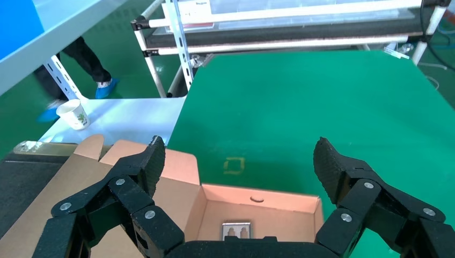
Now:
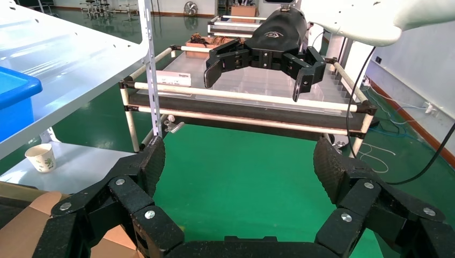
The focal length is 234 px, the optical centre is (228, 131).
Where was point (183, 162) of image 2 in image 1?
[224, 93]
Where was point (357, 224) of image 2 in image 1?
on the gripper
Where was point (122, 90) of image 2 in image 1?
[136, 32]
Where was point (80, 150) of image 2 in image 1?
[109, 103]
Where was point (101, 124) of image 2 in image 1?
[122, 83]
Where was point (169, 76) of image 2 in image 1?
[185, 7]
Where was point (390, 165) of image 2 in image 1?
[440, 82]
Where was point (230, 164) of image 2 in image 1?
[278, 87]
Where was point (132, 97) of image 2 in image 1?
[149, 40]
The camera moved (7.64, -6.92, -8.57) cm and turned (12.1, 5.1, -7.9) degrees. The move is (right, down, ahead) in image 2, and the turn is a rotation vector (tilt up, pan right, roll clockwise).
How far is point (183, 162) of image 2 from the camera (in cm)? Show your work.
Same point in image 1: (224, 93)
Lens distortion: small
Without the rotation = (224, 93) rotated by (-12.1, -5.1, 7.9) degrees = (205, 141)
Parallax in x = 205 − 183 = 22 px
Pixels from centre = 205 − 228 = -23 px
Depth = (focal length × move right − pixels from centre × move ahead) / parallax = (234 × 7.64 − (-23) × (-8.57)) / 22 = (1787.76 − 197.11) / 22 = 1590.65 / 22 = 72.3 cm
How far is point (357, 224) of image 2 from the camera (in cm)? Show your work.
Same point in image 1: it moves with the camera, so can't triangulate
Depth by eye ≈ 8.1 cm
